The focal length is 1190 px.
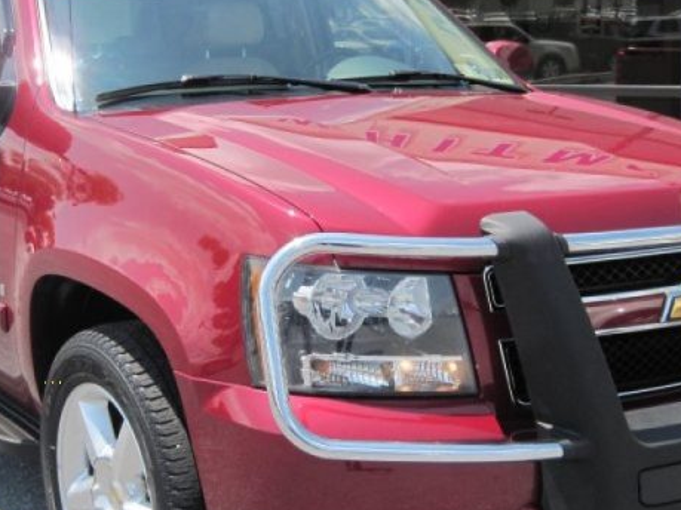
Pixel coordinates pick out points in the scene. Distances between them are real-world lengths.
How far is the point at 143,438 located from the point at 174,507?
0.61ft

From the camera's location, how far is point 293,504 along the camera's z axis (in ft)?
7.78

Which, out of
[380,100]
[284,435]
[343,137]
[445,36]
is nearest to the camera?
[284,435]

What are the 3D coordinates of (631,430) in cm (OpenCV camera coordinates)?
(59, 36, 240)

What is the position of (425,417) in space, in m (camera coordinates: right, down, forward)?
(0.17, 0.32, 2.36)

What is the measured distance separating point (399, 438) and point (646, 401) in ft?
2.08

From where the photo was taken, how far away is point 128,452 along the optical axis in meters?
2.87

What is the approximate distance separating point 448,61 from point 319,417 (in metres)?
2.07

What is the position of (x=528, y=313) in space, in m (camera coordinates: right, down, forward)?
(0.37, 0.12, 2.34)

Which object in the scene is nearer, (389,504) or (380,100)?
(389,504)

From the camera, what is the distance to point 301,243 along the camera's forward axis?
7.51 ft

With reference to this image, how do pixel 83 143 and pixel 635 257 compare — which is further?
pixel 83 143

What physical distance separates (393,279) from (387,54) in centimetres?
174

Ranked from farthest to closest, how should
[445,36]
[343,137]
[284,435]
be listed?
[445,36], [343,137], [284,435]

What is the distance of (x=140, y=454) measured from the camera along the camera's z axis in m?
2.80

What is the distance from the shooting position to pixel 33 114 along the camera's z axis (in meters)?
3.34

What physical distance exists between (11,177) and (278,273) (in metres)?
1.36

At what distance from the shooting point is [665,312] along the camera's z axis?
258 centimetres

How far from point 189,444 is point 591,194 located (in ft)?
3.41

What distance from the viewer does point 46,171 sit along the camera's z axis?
125 inches

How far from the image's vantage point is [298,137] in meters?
2.93

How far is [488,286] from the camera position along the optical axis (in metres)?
2.44
